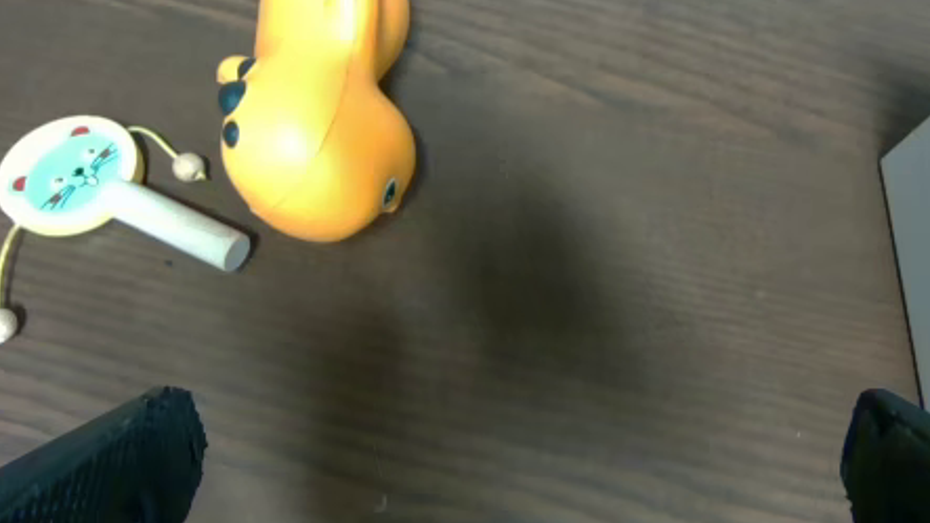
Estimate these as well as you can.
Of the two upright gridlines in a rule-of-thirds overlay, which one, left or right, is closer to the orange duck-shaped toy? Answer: left
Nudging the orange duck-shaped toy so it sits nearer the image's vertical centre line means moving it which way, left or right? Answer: right
